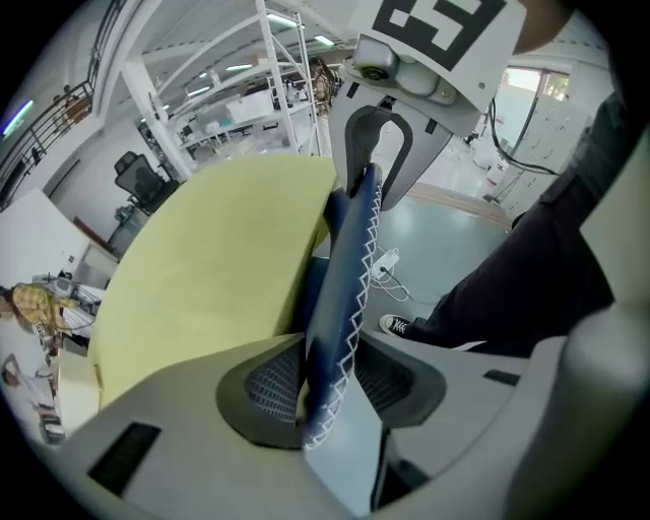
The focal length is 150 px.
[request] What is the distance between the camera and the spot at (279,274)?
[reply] The spot at (279,274) lies at roughly 20.5 centimetres from the camera.
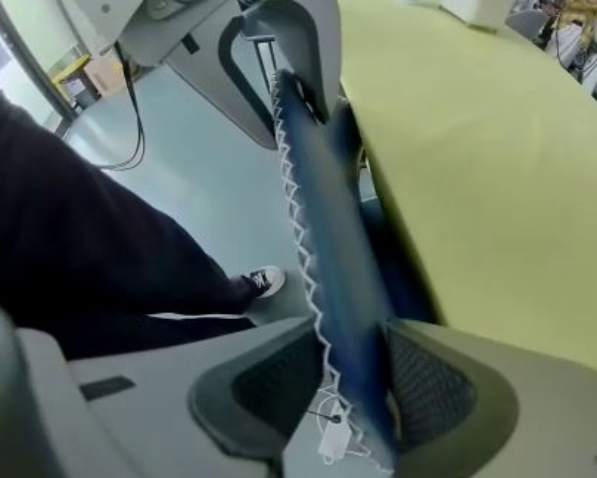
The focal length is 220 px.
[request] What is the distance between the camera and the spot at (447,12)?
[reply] The spot at (447,12) lies at roughly 35.9 centimetres from the camera.
